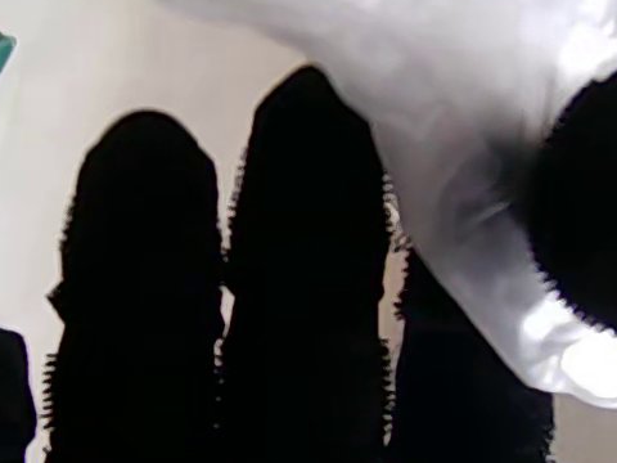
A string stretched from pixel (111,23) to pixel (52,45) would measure 66 millimeters.
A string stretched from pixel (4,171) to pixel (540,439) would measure 652 millimeters.
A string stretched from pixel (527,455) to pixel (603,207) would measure 48 millimeters.
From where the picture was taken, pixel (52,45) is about 709 millimeters away.
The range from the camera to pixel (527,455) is 106 millimeters.
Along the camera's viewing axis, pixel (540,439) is 107 millimeters out.
